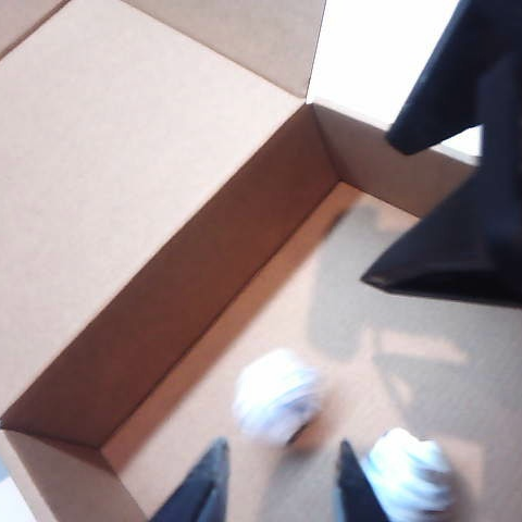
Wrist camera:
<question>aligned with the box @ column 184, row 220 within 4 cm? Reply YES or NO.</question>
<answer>NO</answer>
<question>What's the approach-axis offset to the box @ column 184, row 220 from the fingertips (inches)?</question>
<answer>5.5</answer>
